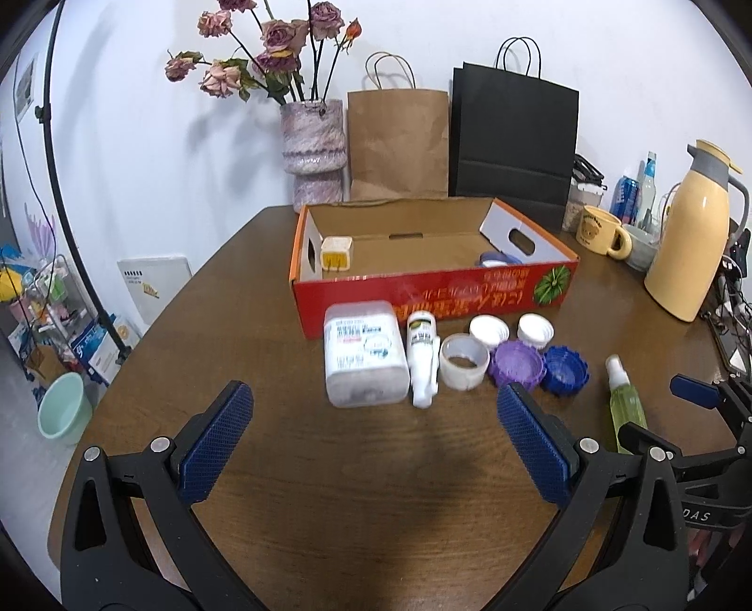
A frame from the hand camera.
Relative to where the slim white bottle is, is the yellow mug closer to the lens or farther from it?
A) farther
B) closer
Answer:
A
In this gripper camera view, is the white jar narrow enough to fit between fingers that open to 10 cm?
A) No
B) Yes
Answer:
B
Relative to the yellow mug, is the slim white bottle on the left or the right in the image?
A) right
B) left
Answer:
B
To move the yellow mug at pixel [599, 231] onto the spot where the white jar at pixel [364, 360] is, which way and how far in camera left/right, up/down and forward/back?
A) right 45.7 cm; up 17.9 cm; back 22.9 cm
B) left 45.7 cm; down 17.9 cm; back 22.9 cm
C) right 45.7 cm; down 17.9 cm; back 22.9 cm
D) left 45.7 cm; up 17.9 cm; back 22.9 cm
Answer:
B
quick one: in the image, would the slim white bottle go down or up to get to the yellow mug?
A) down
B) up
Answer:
B
